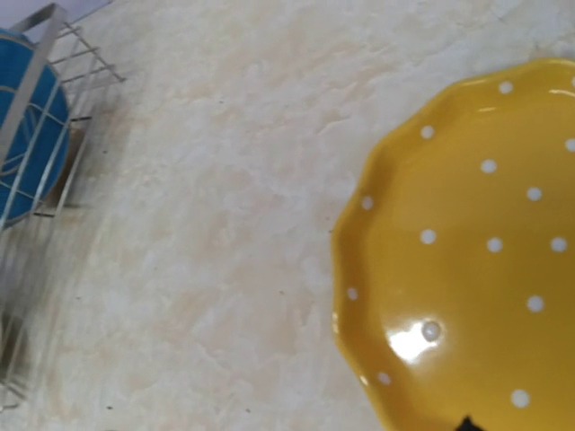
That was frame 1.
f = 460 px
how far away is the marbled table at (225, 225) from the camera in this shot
~12.8 inches
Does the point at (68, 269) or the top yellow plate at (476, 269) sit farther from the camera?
the point at (68, 269)
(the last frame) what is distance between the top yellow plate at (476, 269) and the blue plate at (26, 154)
~15.3 inches
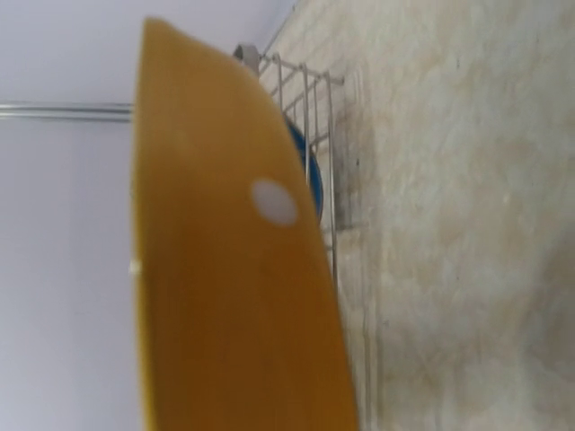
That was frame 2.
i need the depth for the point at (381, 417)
~15.1 inches
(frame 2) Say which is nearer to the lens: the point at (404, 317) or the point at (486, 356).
the point at (486, 356)
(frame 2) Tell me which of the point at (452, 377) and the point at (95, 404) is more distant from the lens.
the point at (95, 404)
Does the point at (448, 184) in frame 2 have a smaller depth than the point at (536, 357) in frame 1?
no
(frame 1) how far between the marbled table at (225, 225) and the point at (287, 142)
~2.9 inches
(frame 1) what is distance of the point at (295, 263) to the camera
~11.2 inches
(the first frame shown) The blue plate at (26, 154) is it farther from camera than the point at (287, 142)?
yes
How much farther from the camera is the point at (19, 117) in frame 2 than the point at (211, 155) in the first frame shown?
19.6 inches
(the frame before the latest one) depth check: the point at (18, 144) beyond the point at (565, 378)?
yes
